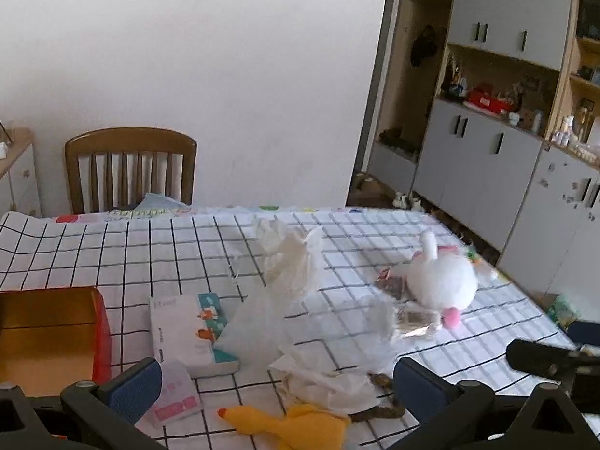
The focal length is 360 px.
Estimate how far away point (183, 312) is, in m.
0.395
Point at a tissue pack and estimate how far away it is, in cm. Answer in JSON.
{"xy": [186, 324], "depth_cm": 38.1}
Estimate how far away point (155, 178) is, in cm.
113.8
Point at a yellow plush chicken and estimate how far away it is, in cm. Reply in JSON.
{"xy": [310, 433], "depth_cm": 28.3}
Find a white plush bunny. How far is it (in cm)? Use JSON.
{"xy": [441, 280], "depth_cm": 45.8}
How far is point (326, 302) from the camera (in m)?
0.480
